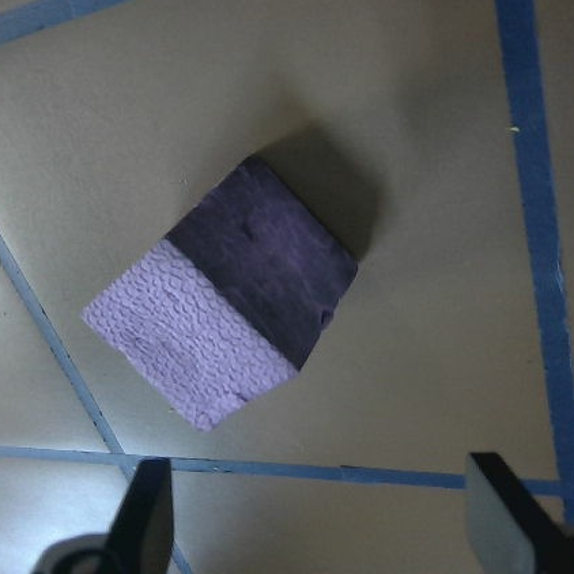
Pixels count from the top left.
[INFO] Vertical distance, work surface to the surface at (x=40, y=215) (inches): 0.0
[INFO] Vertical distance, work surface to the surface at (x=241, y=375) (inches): 2.8
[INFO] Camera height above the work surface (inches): 7.6
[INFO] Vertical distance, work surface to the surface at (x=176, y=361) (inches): 2.8
